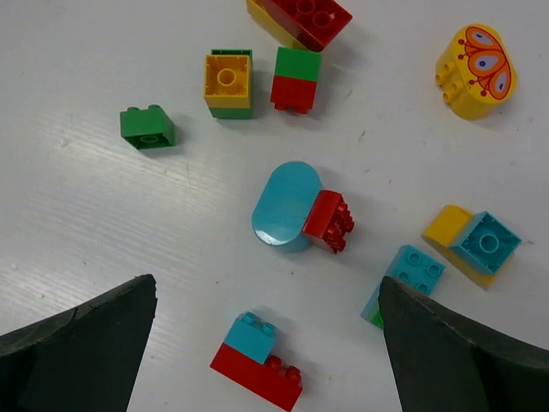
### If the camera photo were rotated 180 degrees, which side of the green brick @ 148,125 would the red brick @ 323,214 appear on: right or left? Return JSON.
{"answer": "left"}

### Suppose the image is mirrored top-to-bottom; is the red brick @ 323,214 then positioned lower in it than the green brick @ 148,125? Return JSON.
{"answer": "no"}

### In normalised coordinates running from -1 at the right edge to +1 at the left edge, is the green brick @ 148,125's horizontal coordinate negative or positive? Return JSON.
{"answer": "positive"}

